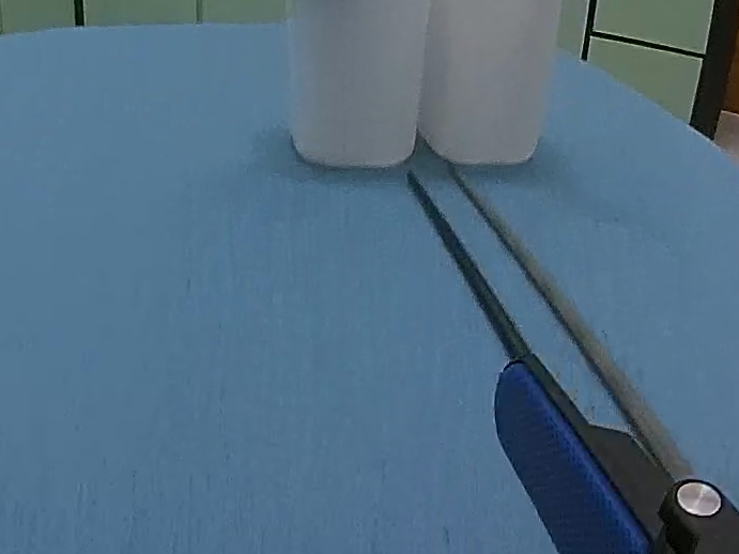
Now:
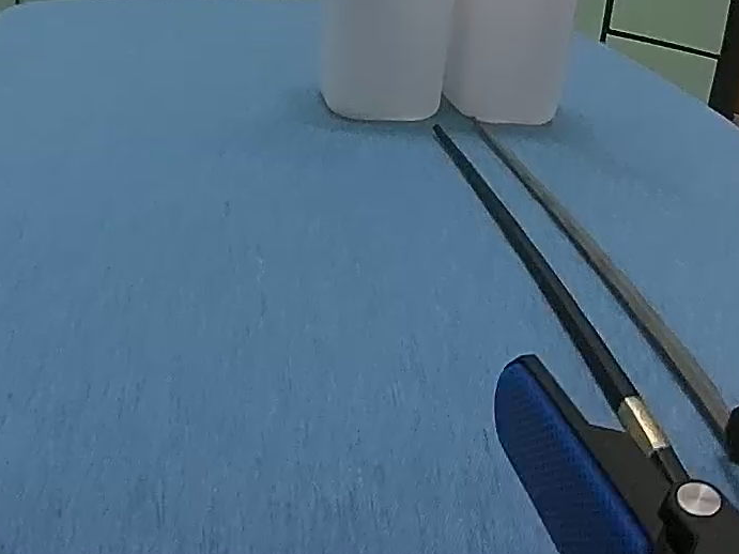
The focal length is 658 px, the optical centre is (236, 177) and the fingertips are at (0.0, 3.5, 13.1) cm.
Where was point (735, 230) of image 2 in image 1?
[717, 273]
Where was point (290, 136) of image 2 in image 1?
[261, 184]
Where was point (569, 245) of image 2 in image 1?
[542, 303]
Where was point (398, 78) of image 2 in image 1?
[370, 123]
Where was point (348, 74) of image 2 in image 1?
[318, 120]
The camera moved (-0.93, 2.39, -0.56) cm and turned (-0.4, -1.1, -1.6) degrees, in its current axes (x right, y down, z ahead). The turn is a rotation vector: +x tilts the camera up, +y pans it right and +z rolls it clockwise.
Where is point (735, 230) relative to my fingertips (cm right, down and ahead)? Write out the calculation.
In image 1: (717, 273)
Lens distortion: too large to triangulate
Depth by eye ≈ 24.8 cm
Right of the camera ≈ 24.0 cm
Down from the camera ≈ 2.6 cm
Offset = (right, down, depth) − fingertips = (24.0, 2.6, 24.8) − (0.0, 3.5, 13.1) = (24.0, -0.9, 11.7) cm
Between the fingers? no
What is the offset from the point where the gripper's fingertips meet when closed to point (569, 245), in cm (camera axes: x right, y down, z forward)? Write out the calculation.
In image 1: (542, 303)
Lens distortion: too large to triangulate
Depth by eye ≈ 24.0 cm
Right of the camera ≈ 13.4 cm
Down from the camera ≈ 2.8 cm
Offset = (right, down, depth) − fingertips = (13.4, 2.8, 24.0) − (0.0, 3.5, 13.1) = (13.4, -0.7, 10.9) cm
Between the fingers? no
